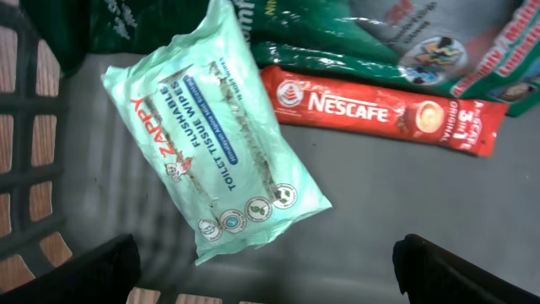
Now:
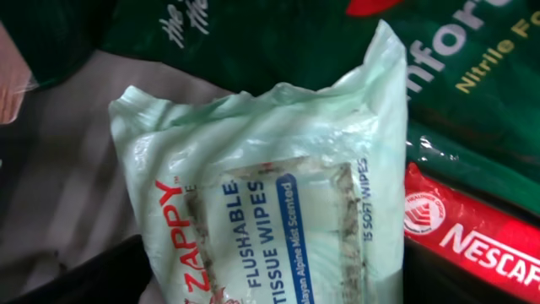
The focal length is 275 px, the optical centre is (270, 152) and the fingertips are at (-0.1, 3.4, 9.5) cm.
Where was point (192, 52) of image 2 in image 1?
[135, 39]
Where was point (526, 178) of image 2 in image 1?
[339, 55]
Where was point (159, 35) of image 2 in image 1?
[116, 36]
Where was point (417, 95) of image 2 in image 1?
[252, 24]
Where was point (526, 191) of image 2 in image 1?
[344, 62]
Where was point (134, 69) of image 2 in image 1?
[110, 59]
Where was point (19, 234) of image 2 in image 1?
[74, 171]
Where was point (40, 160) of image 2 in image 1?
[73, 121]
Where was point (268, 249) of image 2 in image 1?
[195, 120]
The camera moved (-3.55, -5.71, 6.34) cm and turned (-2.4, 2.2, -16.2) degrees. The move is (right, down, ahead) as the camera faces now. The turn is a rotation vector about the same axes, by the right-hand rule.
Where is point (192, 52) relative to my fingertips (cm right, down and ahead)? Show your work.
Match in image 1: (135, 39)
Lens distortion: small
Corrected for the turn = (135, 39) rotated by (2.4, -2.2, 16.2) degrees = (159, -13)
Shift in y = -13 - 52 = -65 px
Pixels from centre = -13 - 152 = -165 px
Depth = (focal length × move down - pixels from centre × move ahead) / shift = (275 × (-5.71) - (-165) × 6.34) / (-65) = (-1570.25 - (-1046.1)) / (-65) = -524.15 / (-65) = 8.1 cm
Right of the camera = (x - centre x) × depth / focal length = (192 - 270) × 8.1 / 275 = -2.3 cm
Down from the camera = (y - centre y) × depth / focal length = (52 - 152) × 8.1 / 275 = -2.9 cm
From the fingertips = (right, down, depth) - fingertips = (-2.3, -2.9, 8.1) - (-0.1, 3.4, 9.5) = (-2.2, -6.3, -1.4) cm
If I closed now, would that point be between the fingertips? no
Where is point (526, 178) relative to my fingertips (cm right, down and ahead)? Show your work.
Match in image 1: (339, 55)
Lens distortion: small
Corrected for the turn = (339, 55) rotated by (2.4, -2.2, 16.2) degrees = (355, 65)
Shift in x = 355 - 526 = -171 px
Pixels from centre = 355 - 270 = 85 px
Depth = (focal length × move right - pixels from centre × move ahead) / shift = (275 × (-3.55) - 85 × 6.34) / (-171) = (-976.25 - 538.9) / (-171) = -1515.15 / (-171) = 8.9 cm
Right of the camera = (x - centre x) × depth / focal length = (526 - 270) × 8.9 / 275 = 8.3 cm
Down from the camera = (y - centre y) × depth / focal length = (178 - 152) × 8.9 / 275 = 0.8 cm
From the fingertips = (right, down, depth) - fingertips = (8.3, 0.8, 8.9) - (-0.1, 3.4, 9.5) = (8.4, -2.6, -0.6) cm
If I closed now, would that point be between the fingertips? no
